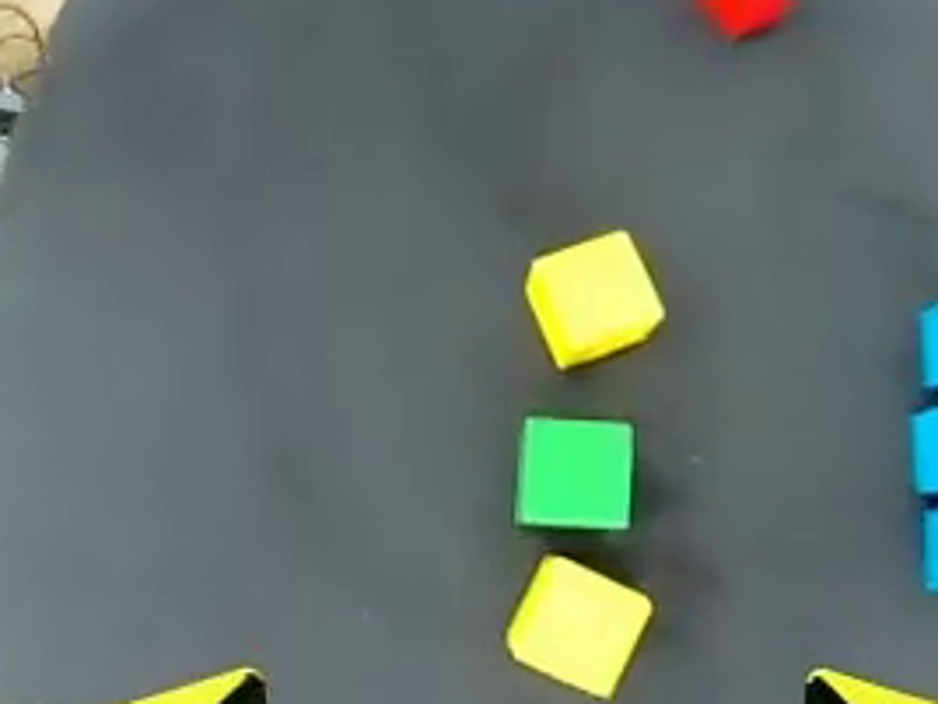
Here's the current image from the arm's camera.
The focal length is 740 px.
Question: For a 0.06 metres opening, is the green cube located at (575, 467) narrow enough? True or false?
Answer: True.

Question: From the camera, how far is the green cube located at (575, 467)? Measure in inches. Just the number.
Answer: 8.0

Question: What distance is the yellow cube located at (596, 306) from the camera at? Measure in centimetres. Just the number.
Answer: 21.0

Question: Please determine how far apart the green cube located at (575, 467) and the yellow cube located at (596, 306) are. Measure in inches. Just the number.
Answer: 1.8

